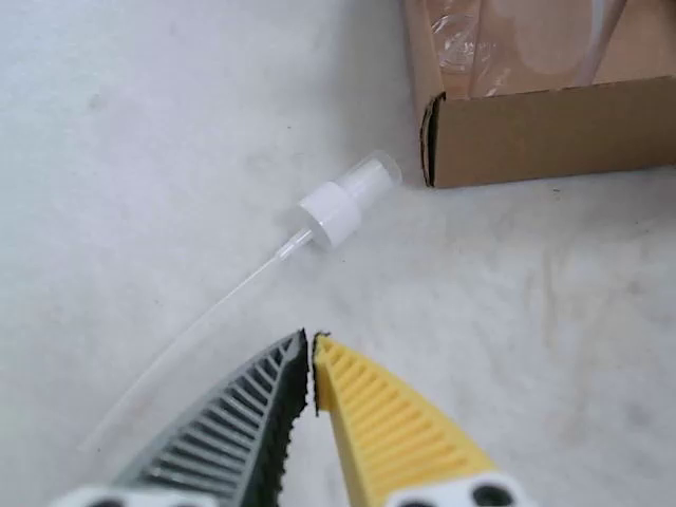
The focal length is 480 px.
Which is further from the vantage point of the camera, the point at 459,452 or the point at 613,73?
the point at 613,73

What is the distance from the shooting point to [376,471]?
8.6cm

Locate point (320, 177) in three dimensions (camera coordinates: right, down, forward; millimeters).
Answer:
(-8, -34, 211)

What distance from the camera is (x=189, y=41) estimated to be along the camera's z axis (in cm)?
26.1

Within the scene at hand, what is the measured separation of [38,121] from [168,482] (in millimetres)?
232

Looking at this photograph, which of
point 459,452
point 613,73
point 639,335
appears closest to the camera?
point 459,452

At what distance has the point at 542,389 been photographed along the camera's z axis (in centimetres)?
16.3

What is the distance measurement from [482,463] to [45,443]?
159 millimetres

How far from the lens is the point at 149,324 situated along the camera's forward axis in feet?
0.617

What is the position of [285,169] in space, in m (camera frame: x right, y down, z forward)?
(-0.024, -0.038, 0.215)

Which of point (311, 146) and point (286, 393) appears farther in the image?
point (311, 146)

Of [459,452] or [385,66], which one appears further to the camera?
[385,66]

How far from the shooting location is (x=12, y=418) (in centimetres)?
17.7

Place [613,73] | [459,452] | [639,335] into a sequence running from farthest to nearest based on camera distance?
[613,73], [639,335], [459,452]

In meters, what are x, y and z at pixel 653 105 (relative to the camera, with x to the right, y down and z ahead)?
(0.108, -0.051, 0.164)

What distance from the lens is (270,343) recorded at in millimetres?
179

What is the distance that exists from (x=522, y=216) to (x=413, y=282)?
53mm

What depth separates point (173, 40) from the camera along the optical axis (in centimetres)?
26.3

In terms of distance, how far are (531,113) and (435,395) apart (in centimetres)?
10.3

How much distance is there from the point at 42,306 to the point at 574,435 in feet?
0.675

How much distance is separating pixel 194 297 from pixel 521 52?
0.187 m

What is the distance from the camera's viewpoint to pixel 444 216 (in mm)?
196

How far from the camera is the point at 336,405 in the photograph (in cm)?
10.6
